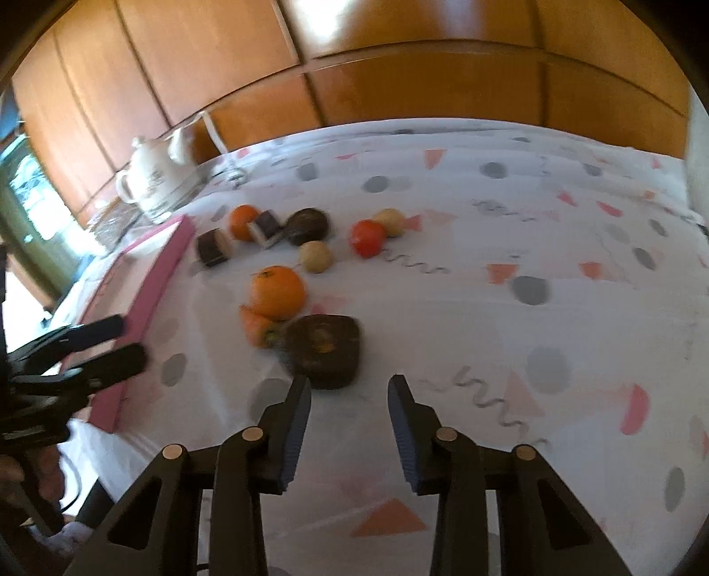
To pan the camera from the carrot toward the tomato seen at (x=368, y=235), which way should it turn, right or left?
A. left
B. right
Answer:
B. right
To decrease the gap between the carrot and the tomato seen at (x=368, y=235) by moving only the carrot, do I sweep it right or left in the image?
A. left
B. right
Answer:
B. right
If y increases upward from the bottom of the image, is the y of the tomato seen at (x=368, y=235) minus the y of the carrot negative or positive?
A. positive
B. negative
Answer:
A. positive
